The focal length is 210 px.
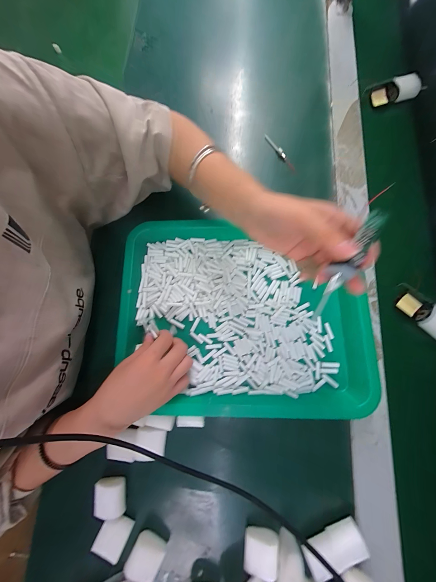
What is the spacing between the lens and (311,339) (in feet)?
0.961

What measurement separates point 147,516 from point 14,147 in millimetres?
429

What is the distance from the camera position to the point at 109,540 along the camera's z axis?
24.9cm

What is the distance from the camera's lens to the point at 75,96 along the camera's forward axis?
7.90 inches

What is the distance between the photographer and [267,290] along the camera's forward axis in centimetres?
31.0

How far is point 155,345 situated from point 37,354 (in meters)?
0.113

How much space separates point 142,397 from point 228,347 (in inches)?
4.86

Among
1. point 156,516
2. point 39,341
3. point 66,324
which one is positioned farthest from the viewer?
point 156,516

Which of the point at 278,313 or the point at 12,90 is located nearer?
the point at 12,90

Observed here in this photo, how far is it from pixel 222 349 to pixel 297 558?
0.755 feet

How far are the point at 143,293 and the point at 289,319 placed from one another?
21.4 centimetres

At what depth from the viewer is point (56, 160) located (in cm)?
21.7

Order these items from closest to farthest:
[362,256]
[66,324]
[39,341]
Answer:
[362,256] < [39,341] < [66,324]

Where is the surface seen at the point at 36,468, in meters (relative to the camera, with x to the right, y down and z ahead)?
(-0.204, 0.200, 0.236)

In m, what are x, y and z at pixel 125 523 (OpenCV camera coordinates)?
(-0.114, 0.287, 0.260)

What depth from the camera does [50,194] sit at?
0.231m

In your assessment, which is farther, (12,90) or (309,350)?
(309,350)

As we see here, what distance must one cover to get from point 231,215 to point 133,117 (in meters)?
0.156

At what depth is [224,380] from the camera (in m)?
0.286

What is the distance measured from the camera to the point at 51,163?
8.47 inches

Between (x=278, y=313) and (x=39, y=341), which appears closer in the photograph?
(x=39, y=341)

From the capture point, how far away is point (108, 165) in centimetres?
25.4

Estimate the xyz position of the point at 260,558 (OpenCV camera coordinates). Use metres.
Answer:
(0.048, 0.297, 0.234)
